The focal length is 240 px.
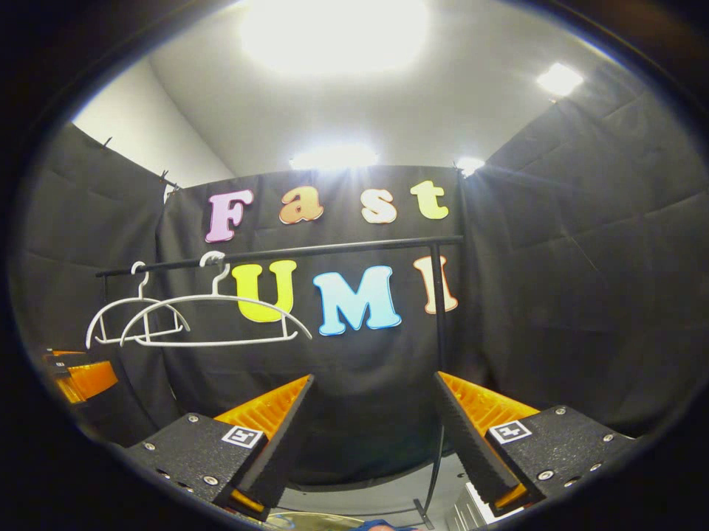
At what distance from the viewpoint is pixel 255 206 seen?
1199mm

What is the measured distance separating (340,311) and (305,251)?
2.122 ft

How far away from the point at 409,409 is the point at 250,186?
1566mm

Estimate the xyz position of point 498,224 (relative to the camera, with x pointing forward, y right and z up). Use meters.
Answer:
(0.952, 0.676, 0.226)

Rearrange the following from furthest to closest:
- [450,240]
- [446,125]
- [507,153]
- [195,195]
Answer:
[446,125], [195,195], [507,153], [450,240]

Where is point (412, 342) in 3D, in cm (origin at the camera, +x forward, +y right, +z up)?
(95.1, 24.7, -38.0)

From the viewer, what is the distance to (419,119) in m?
2.384

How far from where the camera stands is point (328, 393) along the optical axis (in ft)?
2.854

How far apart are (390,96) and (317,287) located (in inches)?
101.66

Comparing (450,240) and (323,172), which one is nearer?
(450,240)

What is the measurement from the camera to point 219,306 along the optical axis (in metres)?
1.007

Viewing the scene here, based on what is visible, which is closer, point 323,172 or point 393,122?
point 323,172

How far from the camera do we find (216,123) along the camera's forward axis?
2.383 m

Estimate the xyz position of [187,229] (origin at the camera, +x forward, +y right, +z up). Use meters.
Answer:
(1.151, -1.015, 0.249)

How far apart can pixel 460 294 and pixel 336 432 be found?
37.58 inches

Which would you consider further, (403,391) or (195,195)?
(195,195)

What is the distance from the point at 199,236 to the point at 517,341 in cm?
170.4

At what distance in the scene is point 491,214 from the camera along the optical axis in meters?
1.010

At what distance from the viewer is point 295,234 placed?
115.6 cm

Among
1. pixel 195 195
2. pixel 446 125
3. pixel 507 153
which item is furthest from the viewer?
pixel 446 125

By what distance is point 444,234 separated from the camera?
3.745ft

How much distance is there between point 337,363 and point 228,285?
67.1cm

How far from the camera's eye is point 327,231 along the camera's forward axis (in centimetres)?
115.0
